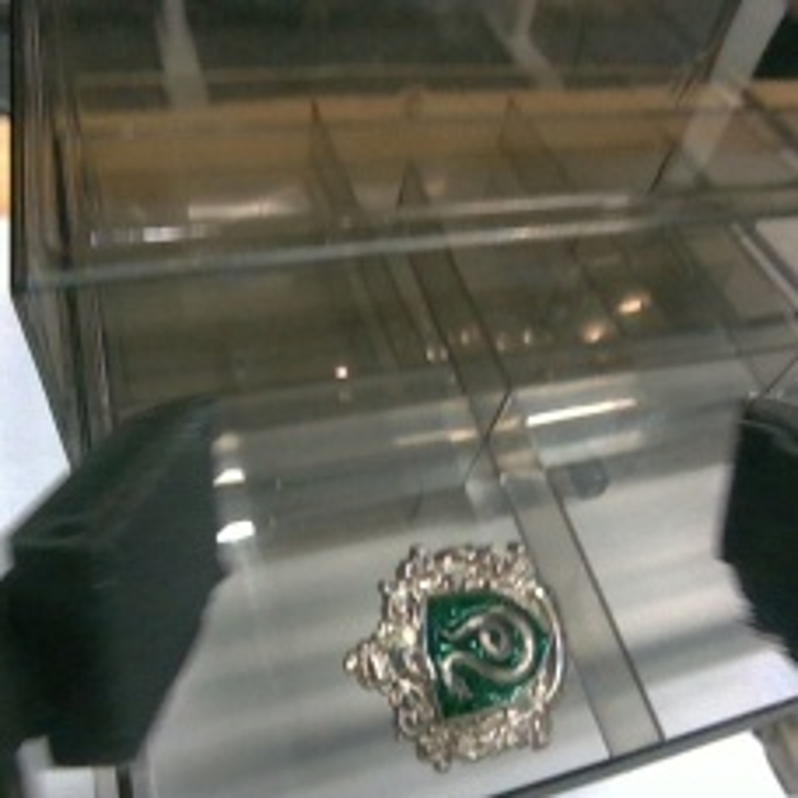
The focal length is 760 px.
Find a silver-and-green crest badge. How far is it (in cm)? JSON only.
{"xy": [460, 652], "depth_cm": 12.0}
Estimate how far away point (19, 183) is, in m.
0.13
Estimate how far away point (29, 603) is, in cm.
6.7
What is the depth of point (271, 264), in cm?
13.1
